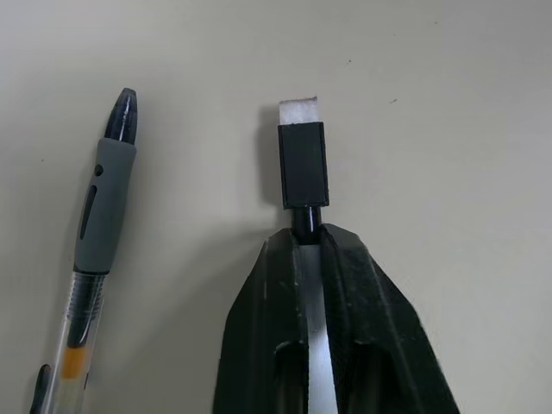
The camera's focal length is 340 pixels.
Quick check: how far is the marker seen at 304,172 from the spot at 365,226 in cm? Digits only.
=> 2.6
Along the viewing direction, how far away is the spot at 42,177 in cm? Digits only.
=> 10.5
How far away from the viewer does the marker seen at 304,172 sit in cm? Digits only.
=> 9.4
